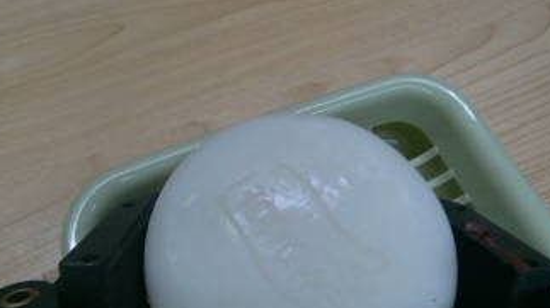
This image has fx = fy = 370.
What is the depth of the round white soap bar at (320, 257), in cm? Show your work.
Real size ≈ 5.8 cm
Opposite edges: (147, 257), (453, 257)
Apparent size = 453 − 147 = 306 px
Depth = focal length × real size ÷ apparent size = 370 × 5.8 ÷ 306 = 7.0 cm
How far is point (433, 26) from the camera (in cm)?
16.1
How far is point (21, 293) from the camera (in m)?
0.065
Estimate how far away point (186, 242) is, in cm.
6.9
